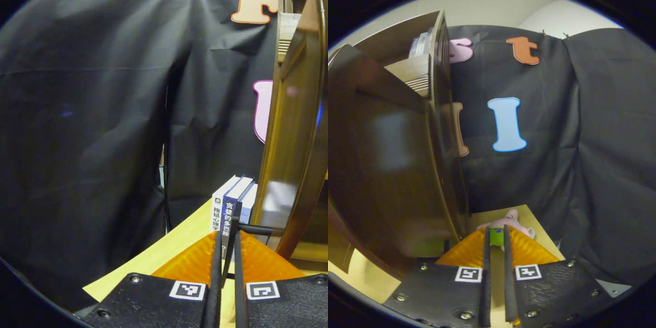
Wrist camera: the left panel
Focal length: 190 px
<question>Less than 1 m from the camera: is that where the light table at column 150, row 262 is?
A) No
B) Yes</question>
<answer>B) Yes</answer>
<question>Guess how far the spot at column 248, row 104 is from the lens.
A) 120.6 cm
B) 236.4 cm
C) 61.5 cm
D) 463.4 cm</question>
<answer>C) 61.5 cm</answer>
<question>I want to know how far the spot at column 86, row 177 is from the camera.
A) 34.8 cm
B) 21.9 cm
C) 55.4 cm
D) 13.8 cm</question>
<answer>C) 55.4 cm</answer>
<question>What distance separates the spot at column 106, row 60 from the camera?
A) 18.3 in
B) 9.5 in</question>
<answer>A) 18.3 in</answer>
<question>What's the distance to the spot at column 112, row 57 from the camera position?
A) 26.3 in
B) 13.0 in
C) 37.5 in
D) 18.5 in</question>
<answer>D) 18.5 in</answer>
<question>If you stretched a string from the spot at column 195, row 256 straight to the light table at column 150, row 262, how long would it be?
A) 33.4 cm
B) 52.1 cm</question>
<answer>B) 52.1 cm</answer>
